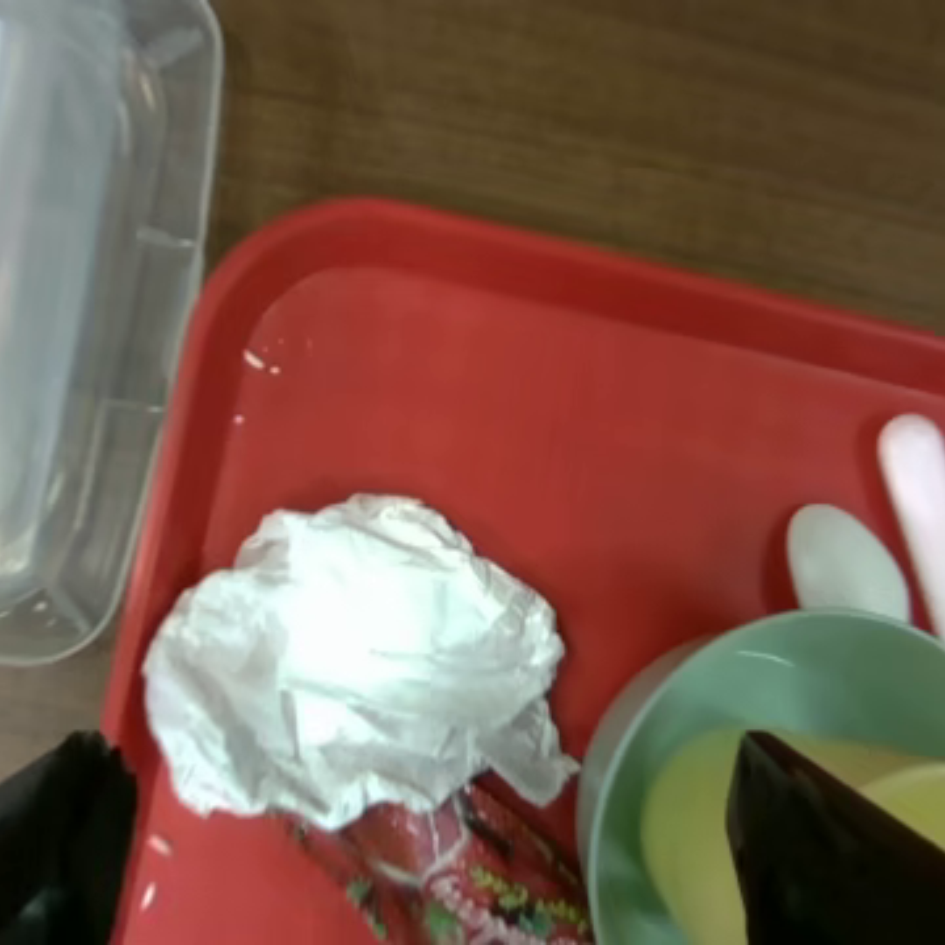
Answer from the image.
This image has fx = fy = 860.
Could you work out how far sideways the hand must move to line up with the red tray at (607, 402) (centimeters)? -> 5.2 right
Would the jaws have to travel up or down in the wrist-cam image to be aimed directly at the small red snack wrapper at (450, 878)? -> down
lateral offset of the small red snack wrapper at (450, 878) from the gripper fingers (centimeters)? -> 0.6 right
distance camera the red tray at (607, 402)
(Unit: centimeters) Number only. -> 25.1
